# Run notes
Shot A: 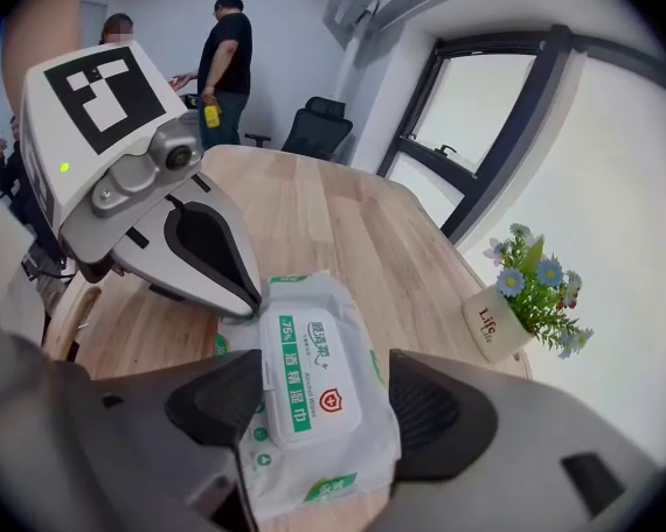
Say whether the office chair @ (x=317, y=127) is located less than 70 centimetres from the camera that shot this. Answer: nope
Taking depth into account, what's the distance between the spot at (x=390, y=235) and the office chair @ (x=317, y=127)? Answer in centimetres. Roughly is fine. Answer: 142 centimetres
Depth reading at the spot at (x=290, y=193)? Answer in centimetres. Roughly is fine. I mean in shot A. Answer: 36 centimetres
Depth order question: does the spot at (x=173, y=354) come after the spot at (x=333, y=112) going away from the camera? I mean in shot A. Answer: nope
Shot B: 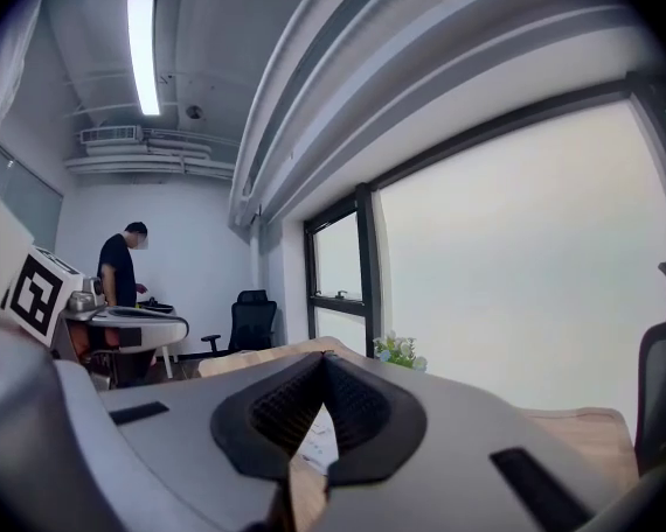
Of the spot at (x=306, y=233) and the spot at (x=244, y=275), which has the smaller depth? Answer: the spot at (x=306, y=233)
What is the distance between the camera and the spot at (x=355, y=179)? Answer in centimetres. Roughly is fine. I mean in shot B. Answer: 111 centimetres
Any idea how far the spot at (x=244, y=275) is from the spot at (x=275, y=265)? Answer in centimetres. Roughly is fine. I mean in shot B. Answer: 75 centimetres
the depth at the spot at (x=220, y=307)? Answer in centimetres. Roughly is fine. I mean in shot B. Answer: 217 centimetres
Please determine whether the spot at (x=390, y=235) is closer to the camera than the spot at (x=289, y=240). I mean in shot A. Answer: nope
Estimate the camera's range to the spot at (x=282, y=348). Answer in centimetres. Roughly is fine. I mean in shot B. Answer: 93 centimetres
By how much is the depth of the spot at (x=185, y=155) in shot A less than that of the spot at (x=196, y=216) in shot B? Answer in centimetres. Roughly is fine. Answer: 201 centimetres
